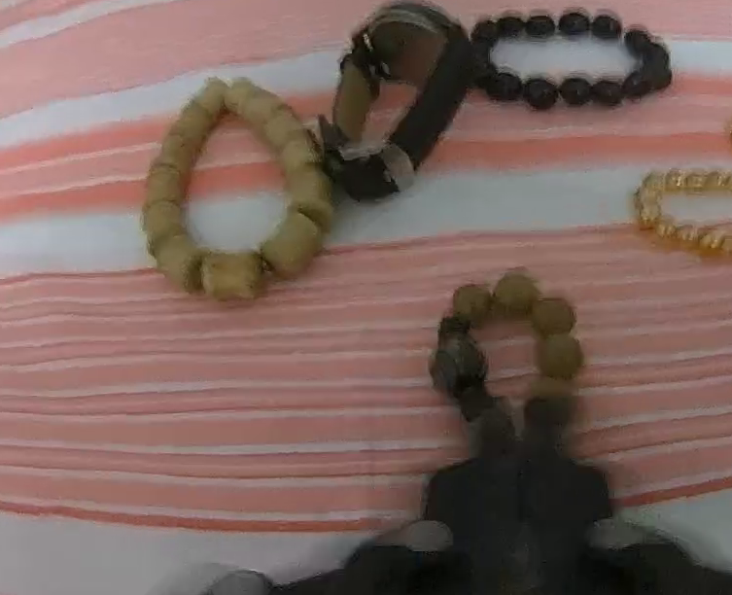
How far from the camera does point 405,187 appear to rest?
174mm

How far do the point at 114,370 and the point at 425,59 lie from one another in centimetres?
14.2

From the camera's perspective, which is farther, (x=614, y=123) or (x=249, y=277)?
(x=614, y=123)

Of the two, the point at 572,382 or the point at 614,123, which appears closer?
the point at 572,382

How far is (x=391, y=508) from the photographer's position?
128 millimetres

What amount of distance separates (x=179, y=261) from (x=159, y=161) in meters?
0.049

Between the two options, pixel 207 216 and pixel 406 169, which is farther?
pixel 207 216

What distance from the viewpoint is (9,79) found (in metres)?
0.288

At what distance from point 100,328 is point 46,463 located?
0.147ft

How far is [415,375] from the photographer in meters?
0.147

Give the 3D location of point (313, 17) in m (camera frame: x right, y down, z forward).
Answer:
(-0.029, -0.126, 0.256)

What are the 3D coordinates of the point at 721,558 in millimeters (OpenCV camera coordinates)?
(74, 59, 105)

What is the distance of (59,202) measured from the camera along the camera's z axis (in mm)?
212

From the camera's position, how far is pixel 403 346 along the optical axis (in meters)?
0.152

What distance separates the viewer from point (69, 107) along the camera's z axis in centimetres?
25.3

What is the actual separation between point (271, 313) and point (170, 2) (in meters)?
0.229

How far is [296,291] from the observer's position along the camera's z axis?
6.61 inches
